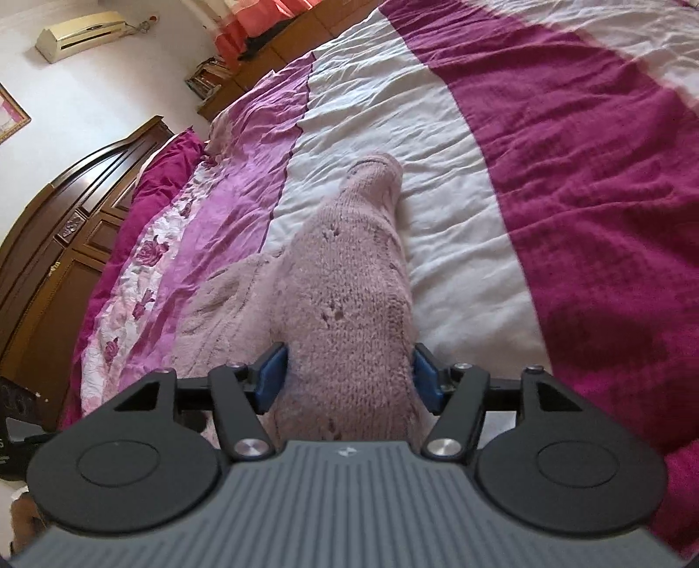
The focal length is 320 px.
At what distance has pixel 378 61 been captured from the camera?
568 mm

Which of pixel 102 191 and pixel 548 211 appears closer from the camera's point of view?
pixel 548 211

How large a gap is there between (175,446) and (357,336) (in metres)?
0.095

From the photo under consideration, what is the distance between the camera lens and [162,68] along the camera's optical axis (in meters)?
2.046

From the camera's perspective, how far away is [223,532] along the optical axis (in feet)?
0.111

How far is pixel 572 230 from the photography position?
0.482ft

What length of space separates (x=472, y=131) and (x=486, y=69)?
0.122 meters

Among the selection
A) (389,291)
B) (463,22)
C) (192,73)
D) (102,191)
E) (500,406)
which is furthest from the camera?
(192,73)

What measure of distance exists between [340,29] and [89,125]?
5.779ft

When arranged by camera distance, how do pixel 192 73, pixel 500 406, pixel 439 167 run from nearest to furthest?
pixel 500 406, pixel 439 167, pixel 192 73

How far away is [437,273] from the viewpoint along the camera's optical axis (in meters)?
0.198

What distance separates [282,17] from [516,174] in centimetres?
255.5

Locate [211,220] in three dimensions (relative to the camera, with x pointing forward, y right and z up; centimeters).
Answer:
(66.6, -30.0, 11.5)

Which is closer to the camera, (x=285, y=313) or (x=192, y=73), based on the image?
(x=285, y=313)

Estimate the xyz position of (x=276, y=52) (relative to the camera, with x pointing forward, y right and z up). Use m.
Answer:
(1.949, -0.528, 1.608)

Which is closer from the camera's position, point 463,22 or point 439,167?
point 439,167

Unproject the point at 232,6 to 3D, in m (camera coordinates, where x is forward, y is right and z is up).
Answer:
(1.764, -0.899, 2.056)

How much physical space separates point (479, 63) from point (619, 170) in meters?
0.256

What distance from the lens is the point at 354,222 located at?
0.183 m

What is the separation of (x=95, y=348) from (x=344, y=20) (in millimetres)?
2329

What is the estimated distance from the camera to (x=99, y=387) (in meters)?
0.578

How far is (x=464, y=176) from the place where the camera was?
0.244 meters

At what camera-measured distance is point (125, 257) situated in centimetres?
86.8
